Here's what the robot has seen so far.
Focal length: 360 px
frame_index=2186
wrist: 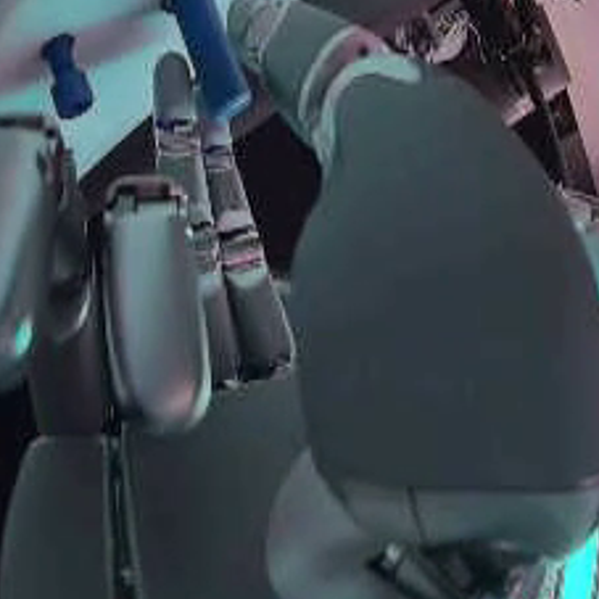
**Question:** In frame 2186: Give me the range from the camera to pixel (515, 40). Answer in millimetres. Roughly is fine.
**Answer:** 442 mm

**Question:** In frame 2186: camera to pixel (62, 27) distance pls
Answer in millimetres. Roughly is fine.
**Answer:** 80 mm

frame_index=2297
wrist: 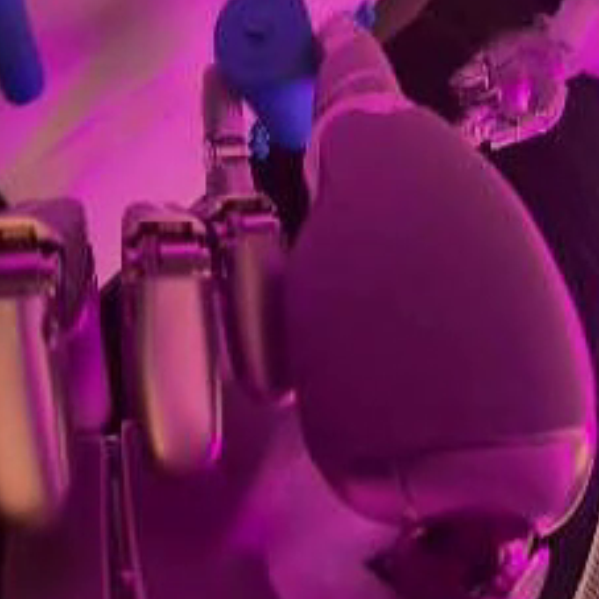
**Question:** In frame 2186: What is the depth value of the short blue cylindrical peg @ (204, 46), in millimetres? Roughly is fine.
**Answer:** 102 mm

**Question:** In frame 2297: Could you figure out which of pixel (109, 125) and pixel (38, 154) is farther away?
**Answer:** pixel (109, 125)

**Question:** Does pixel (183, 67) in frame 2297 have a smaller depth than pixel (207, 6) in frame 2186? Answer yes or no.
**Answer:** no

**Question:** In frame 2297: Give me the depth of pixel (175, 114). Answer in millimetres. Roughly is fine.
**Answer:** 194 mm

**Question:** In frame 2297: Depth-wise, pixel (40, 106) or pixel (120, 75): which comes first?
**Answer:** pixel (40, 106)

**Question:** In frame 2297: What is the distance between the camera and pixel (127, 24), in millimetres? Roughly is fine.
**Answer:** 108 mm

